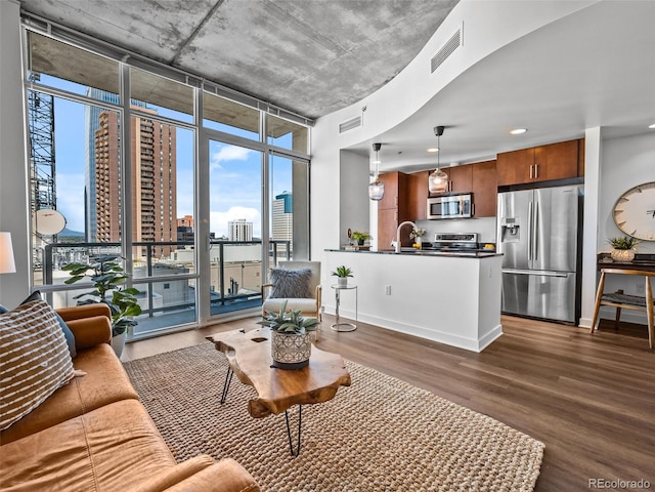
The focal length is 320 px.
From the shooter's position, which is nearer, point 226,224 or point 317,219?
point 226,224

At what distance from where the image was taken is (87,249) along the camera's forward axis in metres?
3.26

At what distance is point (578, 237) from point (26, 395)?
5.47 meters

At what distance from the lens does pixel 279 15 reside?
2814 millimetres

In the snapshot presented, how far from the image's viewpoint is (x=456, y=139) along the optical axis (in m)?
4.56

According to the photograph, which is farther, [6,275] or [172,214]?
[172,214]

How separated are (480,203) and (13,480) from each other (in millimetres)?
6022

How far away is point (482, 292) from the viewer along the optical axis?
333cm

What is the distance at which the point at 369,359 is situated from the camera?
10.0 feet

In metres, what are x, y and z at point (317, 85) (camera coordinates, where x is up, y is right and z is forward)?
(2.07, -0.13, 4.13)

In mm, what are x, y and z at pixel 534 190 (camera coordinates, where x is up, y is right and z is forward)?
(788, 2926, 4520)

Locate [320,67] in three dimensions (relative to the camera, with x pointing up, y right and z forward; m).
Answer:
(2.06, -0.08, 3.68)

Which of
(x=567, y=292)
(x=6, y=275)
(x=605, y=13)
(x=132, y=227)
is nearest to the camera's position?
(x=605, y=13)

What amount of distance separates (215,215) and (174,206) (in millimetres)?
518

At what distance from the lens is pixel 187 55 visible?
137 inches

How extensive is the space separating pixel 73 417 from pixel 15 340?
0.41m

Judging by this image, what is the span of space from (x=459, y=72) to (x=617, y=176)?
137 inches

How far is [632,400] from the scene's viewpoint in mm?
2283

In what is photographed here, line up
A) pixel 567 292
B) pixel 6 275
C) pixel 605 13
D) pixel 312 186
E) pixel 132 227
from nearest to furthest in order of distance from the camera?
1. pixel 605 13
2. pixel 6 275
3. pixel 132 227
4. pixel 567 292
5. pixel 312 186

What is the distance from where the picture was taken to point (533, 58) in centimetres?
241

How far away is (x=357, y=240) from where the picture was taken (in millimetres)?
4746

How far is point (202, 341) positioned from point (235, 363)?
1.90 metres

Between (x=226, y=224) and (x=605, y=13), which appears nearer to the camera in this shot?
(x=605, y=13)
